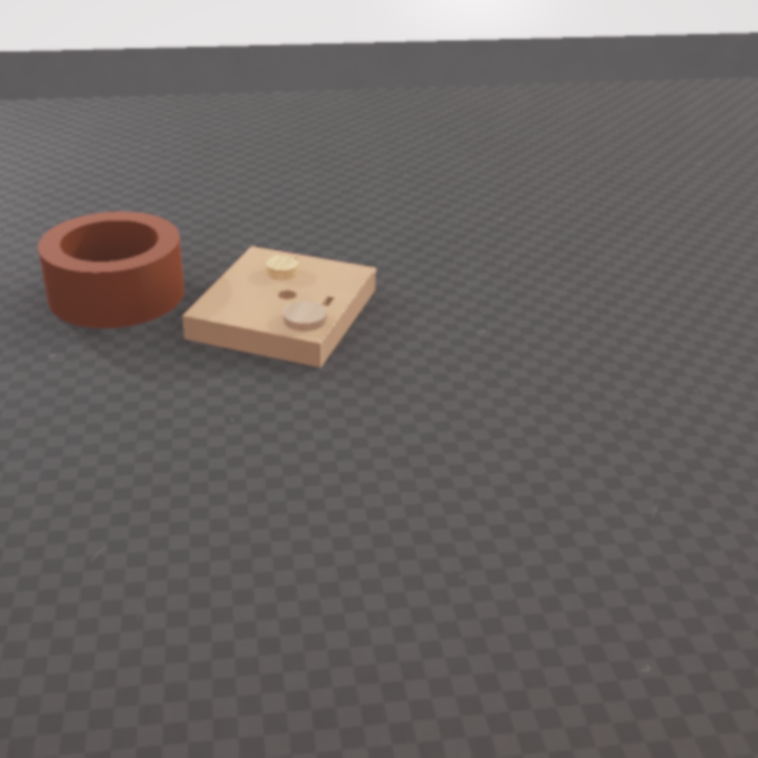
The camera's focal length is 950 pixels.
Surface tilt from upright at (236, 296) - 90°
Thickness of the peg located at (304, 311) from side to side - 32 millimeters
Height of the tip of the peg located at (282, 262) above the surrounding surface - 9 millimeters
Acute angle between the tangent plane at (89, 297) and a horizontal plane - 90°
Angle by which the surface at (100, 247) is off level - 90°
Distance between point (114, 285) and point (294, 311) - 136 millimeters
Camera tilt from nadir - 56°
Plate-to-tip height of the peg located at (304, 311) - 7 millimeters
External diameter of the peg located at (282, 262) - 25 millimeters
